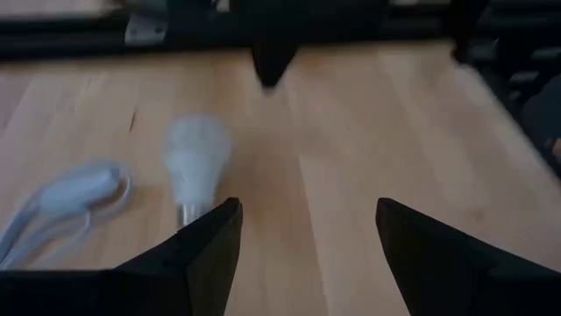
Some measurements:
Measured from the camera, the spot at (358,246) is 0.233 m away.
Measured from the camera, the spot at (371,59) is 0.372 m away.
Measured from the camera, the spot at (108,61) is 0.361 m away.
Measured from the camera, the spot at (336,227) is 0.241 m away.
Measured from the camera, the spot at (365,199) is 0.257 m away.
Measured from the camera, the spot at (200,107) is 0.319 m away.
